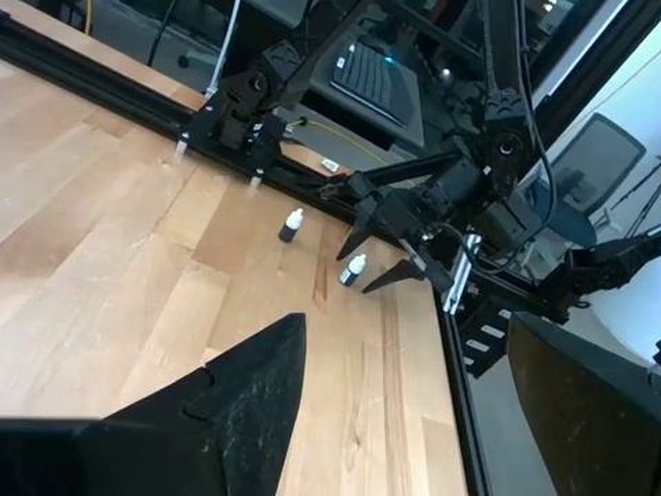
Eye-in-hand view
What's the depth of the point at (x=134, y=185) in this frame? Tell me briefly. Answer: About 0.533 m.
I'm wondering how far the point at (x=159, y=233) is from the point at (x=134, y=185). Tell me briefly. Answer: Best guess: 0.081 m.
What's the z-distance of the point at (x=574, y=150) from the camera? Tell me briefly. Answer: 3.003 m from the camera.
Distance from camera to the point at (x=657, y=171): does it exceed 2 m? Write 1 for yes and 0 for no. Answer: 1
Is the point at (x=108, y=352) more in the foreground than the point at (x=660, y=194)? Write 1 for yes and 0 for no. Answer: 1
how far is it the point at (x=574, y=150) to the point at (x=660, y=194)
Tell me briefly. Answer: My estimate is 0.684 m.
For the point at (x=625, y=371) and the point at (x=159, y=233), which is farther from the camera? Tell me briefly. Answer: The point at (x=159, y=233).
